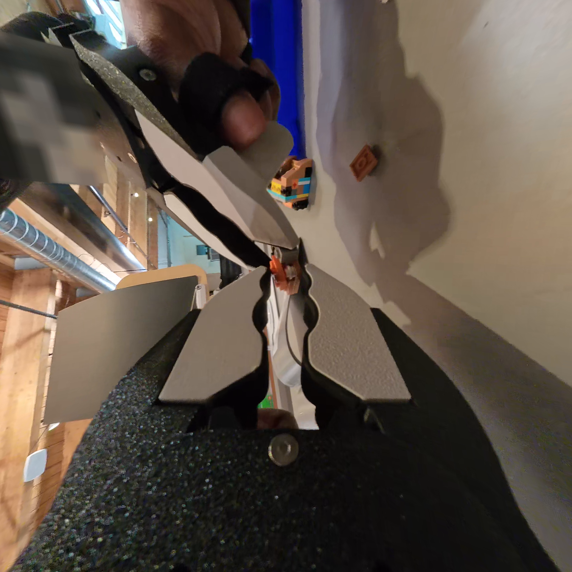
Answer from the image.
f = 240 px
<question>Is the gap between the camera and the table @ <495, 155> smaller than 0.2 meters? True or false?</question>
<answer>true</answer>
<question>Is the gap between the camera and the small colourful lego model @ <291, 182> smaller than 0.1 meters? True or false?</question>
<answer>false</answer>
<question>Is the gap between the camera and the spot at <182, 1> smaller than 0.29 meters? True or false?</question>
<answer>true</answer>
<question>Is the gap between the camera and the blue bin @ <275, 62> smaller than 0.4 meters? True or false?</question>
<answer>true</answer>
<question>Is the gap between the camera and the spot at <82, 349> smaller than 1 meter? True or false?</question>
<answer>true</answer>
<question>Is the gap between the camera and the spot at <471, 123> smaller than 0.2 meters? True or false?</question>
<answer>true</answer>
